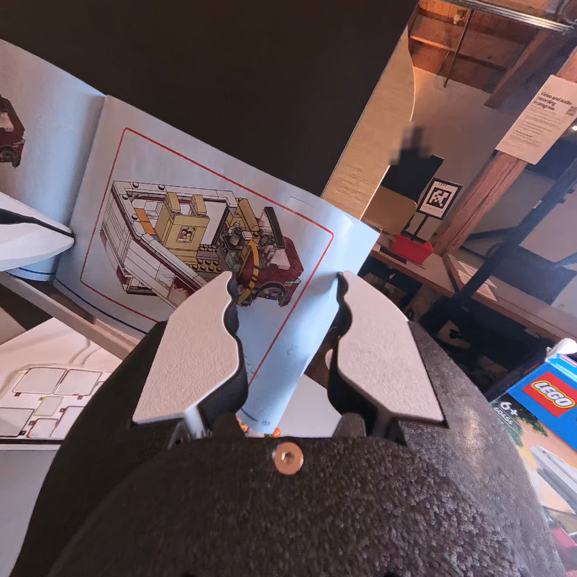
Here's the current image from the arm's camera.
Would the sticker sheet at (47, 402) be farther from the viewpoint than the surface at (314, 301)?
Yes.
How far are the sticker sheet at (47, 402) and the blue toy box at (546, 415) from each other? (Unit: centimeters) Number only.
48.2
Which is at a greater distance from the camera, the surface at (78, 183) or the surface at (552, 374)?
surface at (552, 374)
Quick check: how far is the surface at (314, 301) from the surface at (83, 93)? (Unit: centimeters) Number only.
17.8
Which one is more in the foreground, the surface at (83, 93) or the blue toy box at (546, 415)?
surface at (83, 93)
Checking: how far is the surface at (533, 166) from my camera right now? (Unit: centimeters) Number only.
380.8
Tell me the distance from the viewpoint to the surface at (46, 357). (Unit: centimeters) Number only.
27.5
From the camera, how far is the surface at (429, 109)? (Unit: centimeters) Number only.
498.1
